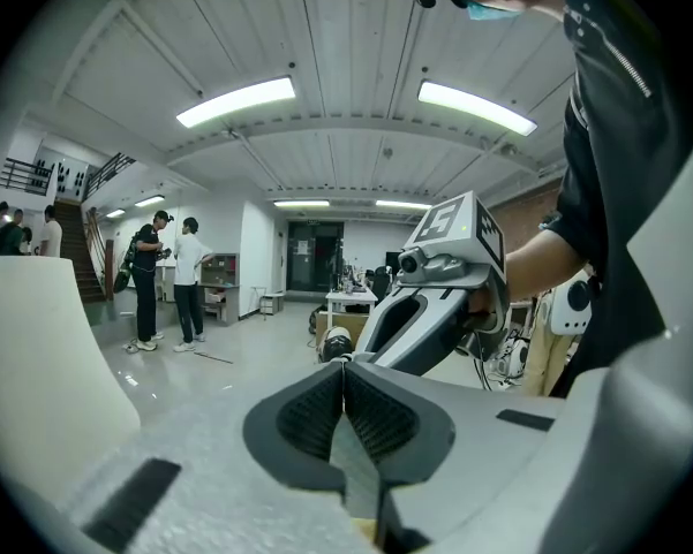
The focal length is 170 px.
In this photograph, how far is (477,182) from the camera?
275.5 centimetres

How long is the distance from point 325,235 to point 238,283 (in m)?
2.742

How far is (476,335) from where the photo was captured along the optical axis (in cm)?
13.6

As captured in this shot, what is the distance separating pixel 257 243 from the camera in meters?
3.644

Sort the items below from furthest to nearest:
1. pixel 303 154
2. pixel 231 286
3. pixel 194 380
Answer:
pixel 231 286, pixel 303 154, pixel 194 380

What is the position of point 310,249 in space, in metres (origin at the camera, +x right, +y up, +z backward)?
(-1.021, 0.796, -4.881)

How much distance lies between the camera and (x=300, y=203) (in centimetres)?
345.7

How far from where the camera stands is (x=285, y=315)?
12.512 ft

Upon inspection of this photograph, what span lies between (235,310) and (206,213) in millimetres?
2171

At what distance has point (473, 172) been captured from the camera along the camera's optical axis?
2.457 m

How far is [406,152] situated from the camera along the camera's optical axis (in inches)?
90.42

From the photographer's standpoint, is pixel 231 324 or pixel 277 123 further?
pixel 231 324

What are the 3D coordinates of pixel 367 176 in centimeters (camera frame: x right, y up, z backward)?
(42.1, 199.6, -317.4)

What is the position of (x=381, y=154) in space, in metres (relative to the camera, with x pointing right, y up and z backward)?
(0.563, 1.957, -2.432)

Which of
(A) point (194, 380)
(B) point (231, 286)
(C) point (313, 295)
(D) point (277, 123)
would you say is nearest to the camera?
(A) point (194, 380)

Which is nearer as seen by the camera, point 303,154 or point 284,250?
point 303,154

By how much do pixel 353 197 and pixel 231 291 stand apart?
3.233m

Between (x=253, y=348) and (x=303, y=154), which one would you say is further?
(x=303, y=154)

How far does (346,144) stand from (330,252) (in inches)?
118.83

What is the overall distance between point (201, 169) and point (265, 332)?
3333mm

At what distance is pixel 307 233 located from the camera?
16.012ft

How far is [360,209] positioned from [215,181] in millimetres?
3542

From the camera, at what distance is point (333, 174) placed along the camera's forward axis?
3132 millimetres
